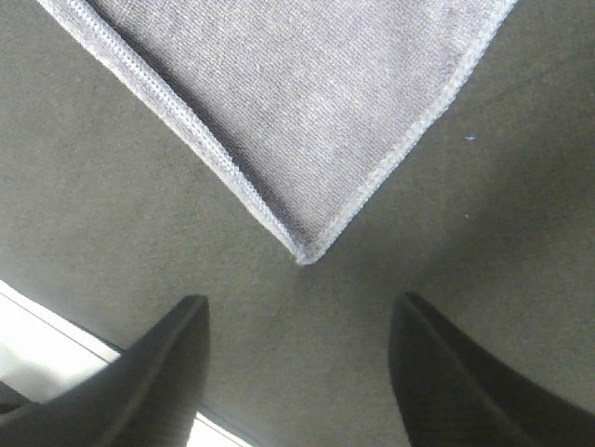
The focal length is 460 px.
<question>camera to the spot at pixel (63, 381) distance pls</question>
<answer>23.2 cm.</answer>
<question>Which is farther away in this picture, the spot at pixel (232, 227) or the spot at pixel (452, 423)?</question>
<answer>The spot at pixel (232, 227).</answer>
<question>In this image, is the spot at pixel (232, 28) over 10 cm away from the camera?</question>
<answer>Yes.</answer>
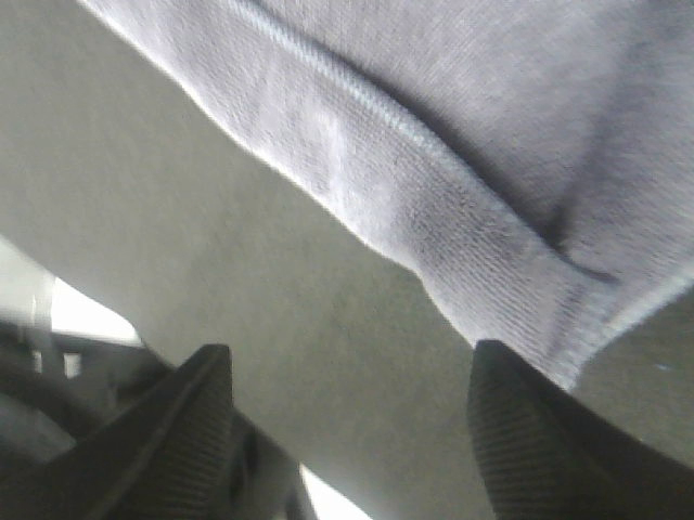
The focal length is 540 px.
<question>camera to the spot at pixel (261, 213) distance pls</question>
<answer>19.9 cm.</answer>
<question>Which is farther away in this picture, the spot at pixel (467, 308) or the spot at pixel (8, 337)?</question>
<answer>The spot at pixel (8, 337).</answer>
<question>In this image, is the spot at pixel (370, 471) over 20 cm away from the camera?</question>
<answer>Yes.</answer>
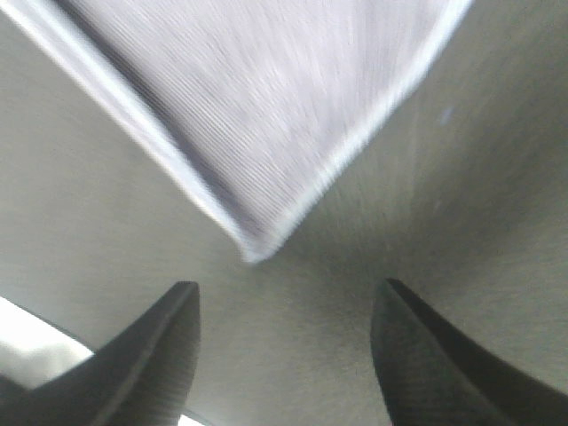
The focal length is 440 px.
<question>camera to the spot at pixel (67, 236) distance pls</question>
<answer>18.8 cm.</answer>
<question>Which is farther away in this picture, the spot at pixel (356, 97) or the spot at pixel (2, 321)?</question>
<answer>The spot at pixel (2, 321).</answer>
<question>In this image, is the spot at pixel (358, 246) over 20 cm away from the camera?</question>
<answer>No.</answer>
